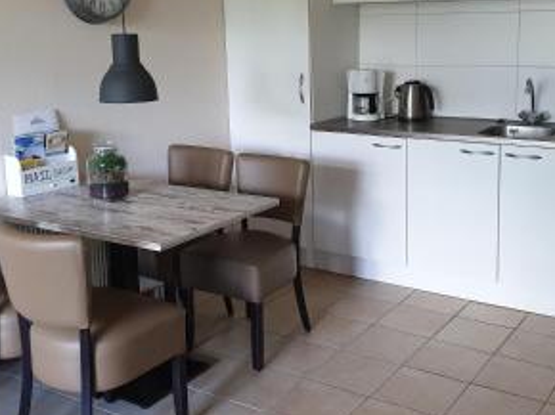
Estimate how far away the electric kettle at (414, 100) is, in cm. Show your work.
Endpoints: (414, 79), (414, 121)
Physical size: about 24.1 cm
Size in the image = 121 - 79 = 42 px
Focal length: about 720 px
Depth = focal length * physical size / size in the image = 720 * 24.1 / 42 = 413.1 cm
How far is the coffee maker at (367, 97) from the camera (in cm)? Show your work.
Endpoints: (365, 68), (365, 121)
Physical size: about 30.1 cm
Size in the image = 121 - 68 = 53 px
Depth = focal length * physical size / size in the image = 720 * 30.1 / 53 = 408.9 cm
